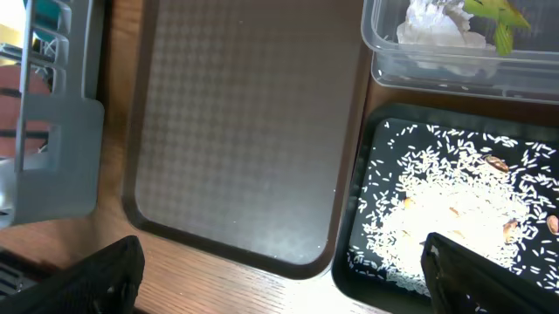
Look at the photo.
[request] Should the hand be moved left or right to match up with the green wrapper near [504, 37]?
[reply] right
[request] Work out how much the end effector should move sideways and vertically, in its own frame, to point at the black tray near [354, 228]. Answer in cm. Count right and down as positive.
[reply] (+8.0, +12.1)
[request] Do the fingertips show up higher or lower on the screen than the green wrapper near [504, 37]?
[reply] lower
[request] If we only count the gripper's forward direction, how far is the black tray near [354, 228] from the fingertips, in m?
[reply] 0.168
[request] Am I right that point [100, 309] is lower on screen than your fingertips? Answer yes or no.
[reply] yes
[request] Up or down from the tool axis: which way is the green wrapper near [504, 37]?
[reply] up
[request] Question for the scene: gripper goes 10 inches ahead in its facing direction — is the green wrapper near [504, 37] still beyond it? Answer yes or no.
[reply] no
